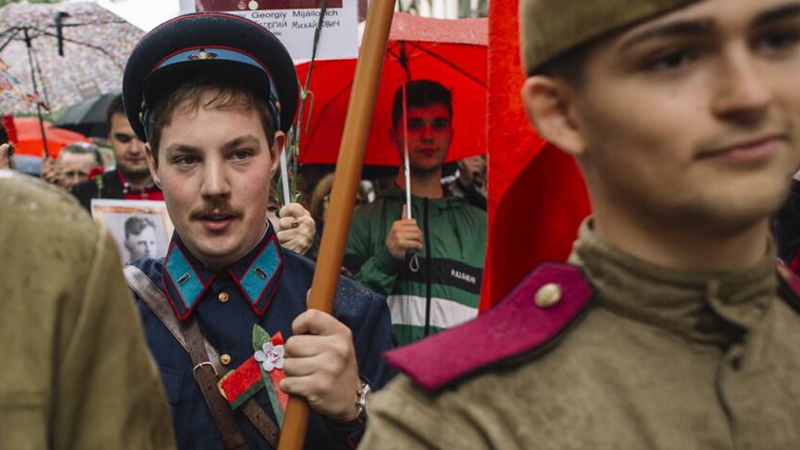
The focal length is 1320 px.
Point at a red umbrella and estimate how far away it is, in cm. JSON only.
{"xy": [402, 65], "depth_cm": 370.3}
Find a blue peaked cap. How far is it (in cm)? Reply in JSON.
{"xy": [209, 58], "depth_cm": 218.6}
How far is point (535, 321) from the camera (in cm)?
159.7
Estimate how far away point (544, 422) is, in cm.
154.2
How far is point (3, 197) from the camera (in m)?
1.503
